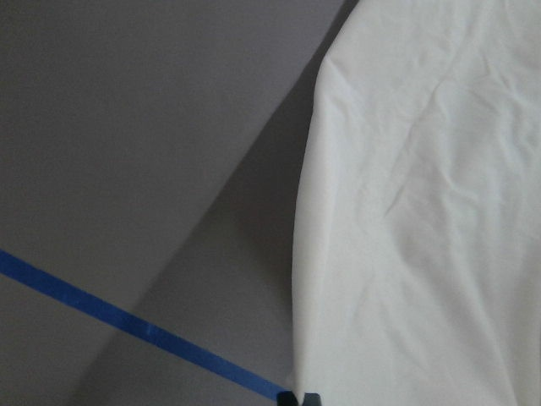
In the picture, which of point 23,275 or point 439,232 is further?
point 439,232

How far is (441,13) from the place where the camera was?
255 mm

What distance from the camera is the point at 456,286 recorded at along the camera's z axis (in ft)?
0.934

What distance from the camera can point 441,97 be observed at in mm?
264

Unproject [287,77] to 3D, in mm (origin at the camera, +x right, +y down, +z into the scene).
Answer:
(10, -72, 222)

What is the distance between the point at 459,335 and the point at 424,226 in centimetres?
9.4

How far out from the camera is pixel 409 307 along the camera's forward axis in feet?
0.887

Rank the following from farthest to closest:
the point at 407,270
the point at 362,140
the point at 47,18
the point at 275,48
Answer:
the point at 407,270
the point at 362,140
the point at 275,48
the point at 47,18

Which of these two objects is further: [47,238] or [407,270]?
[407,270]

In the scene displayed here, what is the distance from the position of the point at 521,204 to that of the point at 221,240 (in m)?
0.234

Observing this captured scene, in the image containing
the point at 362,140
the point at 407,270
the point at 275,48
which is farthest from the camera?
the point at 407,270

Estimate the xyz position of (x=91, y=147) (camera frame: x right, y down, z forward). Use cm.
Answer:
(-8.7, -2.8, 19.2)

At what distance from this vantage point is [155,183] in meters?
0.204

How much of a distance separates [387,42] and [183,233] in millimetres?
170

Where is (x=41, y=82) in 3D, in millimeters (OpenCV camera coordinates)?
(-106, -57, 181)

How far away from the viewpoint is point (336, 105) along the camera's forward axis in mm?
235

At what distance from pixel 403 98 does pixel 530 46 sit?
4.69 inches

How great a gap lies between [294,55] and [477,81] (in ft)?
0.460

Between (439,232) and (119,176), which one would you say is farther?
(439,232)

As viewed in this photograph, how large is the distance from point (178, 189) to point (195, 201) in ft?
0.036

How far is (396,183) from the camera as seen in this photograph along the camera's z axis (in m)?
0.259

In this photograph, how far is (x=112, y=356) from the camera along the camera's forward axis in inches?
8.12

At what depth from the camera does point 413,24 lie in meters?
0.248
